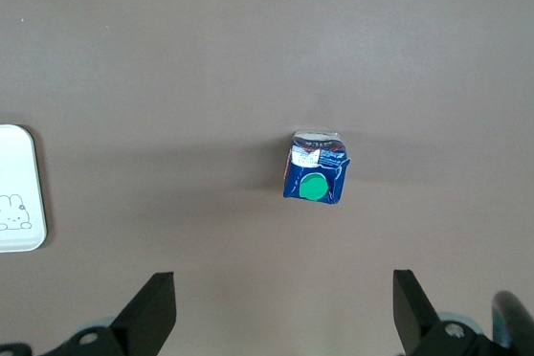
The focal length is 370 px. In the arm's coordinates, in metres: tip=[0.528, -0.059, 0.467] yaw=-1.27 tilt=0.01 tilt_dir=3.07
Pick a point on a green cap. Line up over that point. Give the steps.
Green cap: pixel (313, 184)
Where the gripper would land: (298, 164)
Gap right in the picture ≈ 0.018 m
Gap up in the picture ≈ -0.023 m
Picture right, in the arm's axes = (cos(yaw), sin(yaw)) = (cos(-1.27), sin(-1.27)) = (0.296, -0.955)
Picture up, in the arm's axes = (-sin(yaw), cos(yaw)) = (0.955, 0.296)
Move = gap right × picture right + gap up × picture up = 0.018 × (0.296, -0.955) + (-0.023) × (0.955, 0.296) = (-0.017, -0.024) m
Target = tip + move = (0.528, -0.059) + (-0.017, -0.024) = (0.511, -0.083) m
Length of the move = √((-0.017)² + (-0.024)²) = 0.029 m
Lined up to begin with (within 0.02 m)? 0.029 ≥ 0.02, so no
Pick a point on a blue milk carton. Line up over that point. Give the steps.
Blue milk carton: pixel (318, 159)
Where the gripper would land: (298, 164)
Gap right in the picture ≈ 0.024 m
Gap up in the picture ≈ 0.005 m
Picture right, in the arm's axes = (cos(yaw), sin(yaw)) = (cos(-1.27), sin(-1.27)) = (0.296, -0.955)
Picture up, in the arm's axes = (-sin(yaw), cos(yaw)) = (0.955, 0.296)
Move = gap right × picture right + gap up × picture up = 0.024 × (0.296, -0.955) + 0.005 × (0.955, 0.296) = (0.012, -0.021) m
Target = tip + move = (0.528, -0.059) + (0.012, -0.021) = (0.540, -0.080) m
Length of the move = √(0.012² + (-0.021)²) = 0.024 m
Lined up to begin with (within 0.02 m)? 0.024 ≥ 0.02, so no
